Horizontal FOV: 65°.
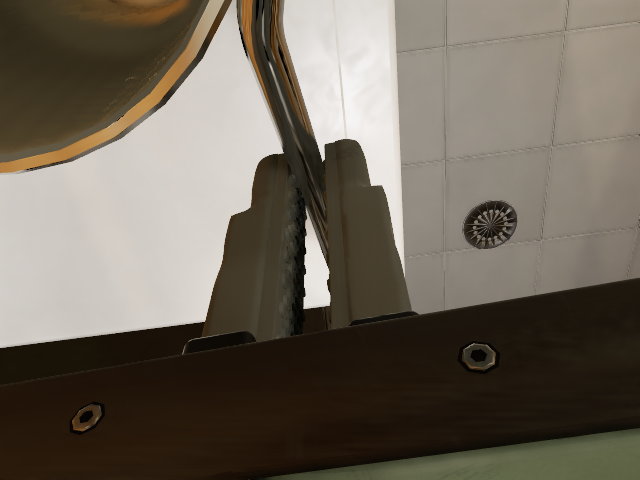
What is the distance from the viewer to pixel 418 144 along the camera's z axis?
1381mm

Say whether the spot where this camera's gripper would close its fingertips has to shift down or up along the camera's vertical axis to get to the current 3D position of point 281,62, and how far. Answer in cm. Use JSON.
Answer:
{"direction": "up", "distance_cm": 2.0}

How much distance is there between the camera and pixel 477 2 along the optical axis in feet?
3.991

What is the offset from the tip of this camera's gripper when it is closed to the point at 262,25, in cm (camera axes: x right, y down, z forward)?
(-1.0, -2.5, -4.8)

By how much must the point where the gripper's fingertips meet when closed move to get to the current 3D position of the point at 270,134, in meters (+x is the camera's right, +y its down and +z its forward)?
(-0.045, -0.080, 0.317)

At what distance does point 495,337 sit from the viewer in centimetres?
6.1

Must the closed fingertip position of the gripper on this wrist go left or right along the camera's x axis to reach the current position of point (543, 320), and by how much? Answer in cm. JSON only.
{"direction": "right", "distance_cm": 2.9}

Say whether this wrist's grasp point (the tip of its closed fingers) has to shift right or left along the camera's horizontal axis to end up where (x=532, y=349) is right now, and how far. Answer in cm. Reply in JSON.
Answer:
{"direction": "right", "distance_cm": 2.6}

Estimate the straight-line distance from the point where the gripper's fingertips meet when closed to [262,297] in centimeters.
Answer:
6.3

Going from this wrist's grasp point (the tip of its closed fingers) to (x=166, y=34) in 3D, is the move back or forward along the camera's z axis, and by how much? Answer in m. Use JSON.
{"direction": "forward", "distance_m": 0.128}

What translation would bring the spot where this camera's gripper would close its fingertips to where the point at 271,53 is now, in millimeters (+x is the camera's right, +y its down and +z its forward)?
(-9, -21, -42)

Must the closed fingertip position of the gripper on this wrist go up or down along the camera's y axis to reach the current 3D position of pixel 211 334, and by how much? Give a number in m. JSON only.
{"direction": "down", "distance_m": 0.037}

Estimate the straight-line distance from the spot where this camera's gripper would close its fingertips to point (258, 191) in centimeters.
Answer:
2.6

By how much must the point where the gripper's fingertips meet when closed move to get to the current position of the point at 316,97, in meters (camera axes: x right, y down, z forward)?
(-0.002, -0.110, 0.303)

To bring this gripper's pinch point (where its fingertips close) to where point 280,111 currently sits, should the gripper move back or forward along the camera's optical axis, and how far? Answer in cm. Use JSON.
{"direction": "back", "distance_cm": 2.9}

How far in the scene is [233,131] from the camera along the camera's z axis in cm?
46.5

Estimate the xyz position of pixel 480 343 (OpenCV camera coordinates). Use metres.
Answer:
(0.019, 0.013, 0.060)

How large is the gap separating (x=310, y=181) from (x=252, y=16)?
51 millimetres
